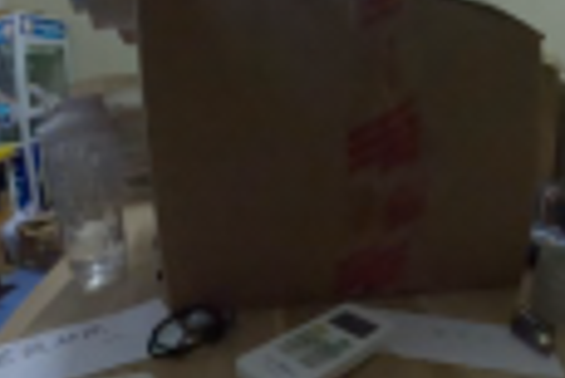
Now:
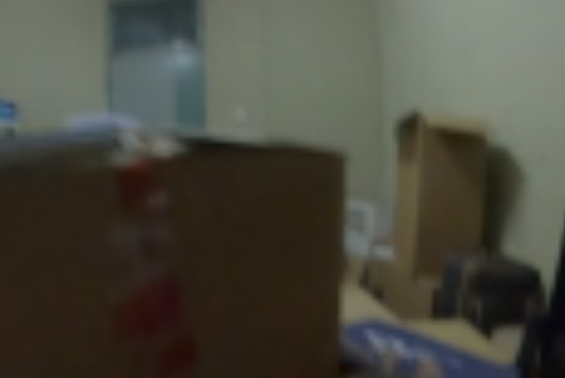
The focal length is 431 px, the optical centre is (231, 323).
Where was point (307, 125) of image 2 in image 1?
hidden
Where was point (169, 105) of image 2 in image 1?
hidden
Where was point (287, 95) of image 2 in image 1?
hidden
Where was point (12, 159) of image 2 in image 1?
out of view
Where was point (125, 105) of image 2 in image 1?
hidden
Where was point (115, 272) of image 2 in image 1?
[356, 90]
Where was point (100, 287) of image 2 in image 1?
[338, 104]
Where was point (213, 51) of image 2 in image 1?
out of view
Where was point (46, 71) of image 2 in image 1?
out of view
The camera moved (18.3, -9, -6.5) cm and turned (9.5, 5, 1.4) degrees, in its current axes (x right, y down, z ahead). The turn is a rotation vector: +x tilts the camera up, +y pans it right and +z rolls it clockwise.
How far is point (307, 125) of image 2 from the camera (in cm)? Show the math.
In image 1: hidden, so can't triangulate
Depth by eye: about 340.8 cm
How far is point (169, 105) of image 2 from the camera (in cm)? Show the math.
In image 1: hidden, so can't triangulate
Depth by eye: about 332.2 cm
